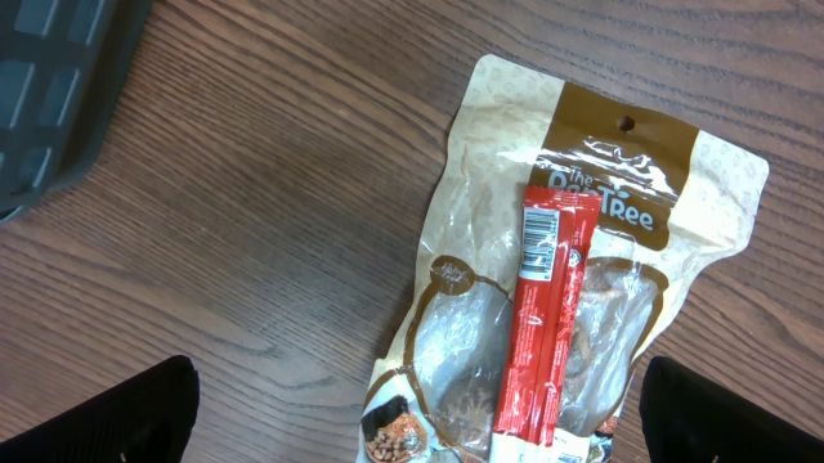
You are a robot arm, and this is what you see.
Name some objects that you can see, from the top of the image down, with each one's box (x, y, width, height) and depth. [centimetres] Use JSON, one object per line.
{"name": "dark gray plastic basket", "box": [0, 0, 152, 224], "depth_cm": 16.1}
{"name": "beige plastic snack bag", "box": [357, 55, 412, 408], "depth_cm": 19.6}
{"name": "red stick packet", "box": [491, 186, 110, 277], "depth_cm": 18.7}

